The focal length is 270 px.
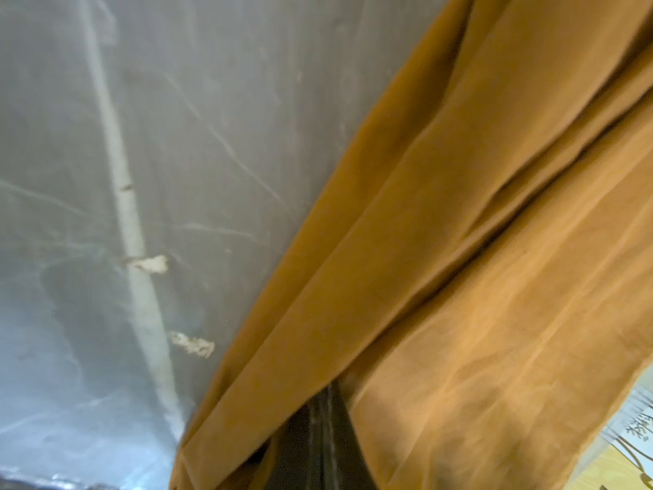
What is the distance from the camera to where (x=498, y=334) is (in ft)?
0.443

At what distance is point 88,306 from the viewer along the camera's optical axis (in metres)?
0.064

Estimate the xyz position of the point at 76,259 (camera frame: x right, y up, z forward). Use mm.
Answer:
(-57, -3, 59)

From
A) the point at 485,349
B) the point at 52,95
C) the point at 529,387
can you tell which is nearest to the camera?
the point at 52,95

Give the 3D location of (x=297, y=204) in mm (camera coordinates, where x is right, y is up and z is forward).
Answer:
(-8, 11, 78)

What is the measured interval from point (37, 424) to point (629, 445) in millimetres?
854

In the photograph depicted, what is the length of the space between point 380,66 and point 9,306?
0.103 meters

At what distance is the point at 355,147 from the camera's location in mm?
74

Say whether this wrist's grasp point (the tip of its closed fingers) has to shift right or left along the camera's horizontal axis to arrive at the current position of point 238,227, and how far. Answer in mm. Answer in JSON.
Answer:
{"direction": "left", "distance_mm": 19}

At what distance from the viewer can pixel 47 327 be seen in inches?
2.45

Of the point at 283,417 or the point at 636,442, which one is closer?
the point at 283,417

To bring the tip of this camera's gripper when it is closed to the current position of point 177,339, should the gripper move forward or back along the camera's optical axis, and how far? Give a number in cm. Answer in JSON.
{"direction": "back", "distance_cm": 1.8}

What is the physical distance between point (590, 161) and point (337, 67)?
0.086 meters

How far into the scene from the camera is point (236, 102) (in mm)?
61

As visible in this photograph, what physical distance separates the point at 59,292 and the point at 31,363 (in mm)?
20

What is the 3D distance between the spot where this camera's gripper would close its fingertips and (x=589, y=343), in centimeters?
19.2

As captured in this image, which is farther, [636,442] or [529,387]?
[636,442]

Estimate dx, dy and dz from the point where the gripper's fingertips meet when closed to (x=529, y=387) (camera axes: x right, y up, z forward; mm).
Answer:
(132, -36, 85)

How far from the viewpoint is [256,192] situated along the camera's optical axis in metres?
0.071

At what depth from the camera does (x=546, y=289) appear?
13.5 cm

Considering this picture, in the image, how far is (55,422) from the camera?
72mm

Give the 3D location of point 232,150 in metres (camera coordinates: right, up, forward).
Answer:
(-0.023, 0.021, 0.064)

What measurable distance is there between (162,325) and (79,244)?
28 mm

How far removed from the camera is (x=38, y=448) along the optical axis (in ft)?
0.241

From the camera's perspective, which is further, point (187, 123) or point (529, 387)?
point (529, 387)

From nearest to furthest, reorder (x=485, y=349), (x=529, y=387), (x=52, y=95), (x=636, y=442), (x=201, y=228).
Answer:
(x=52, y=95)
(x=201, y=228)
(x=485, y=349)
(x=529, y=387)
(x=636, y=442)

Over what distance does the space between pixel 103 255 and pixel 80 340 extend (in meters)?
0.024
